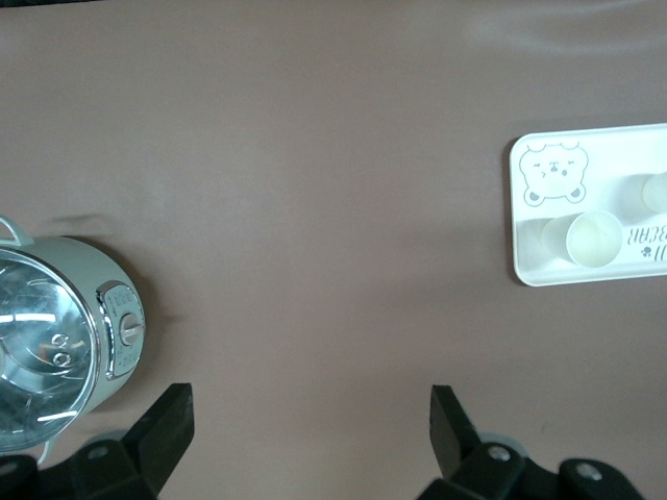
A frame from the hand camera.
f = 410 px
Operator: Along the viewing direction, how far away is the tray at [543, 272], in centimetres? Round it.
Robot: 60 centimetres.
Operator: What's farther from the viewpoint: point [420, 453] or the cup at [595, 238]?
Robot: Point [420, 453].
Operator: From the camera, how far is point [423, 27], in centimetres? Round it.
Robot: 57 centimetres.
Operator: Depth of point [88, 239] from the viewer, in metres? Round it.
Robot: 0.58 metres.
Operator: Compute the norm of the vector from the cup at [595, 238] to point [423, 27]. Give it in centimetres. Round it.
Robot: 37 centimetres.
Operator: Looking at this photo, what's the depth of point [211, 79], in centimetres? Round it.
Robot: 57 centimetres.
